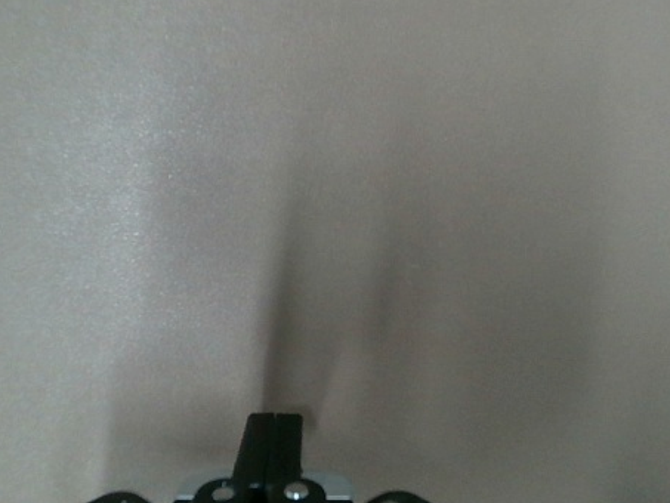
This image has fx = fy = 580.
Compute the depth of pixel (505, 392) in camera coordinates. 6.6 inches
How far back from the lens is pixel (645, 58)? 6.7 inches
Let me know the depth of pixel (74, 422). 6.2 inches
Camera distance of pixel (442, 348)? 6.6 inches
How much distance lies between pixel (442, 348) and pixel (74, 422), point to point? 4.1 inches
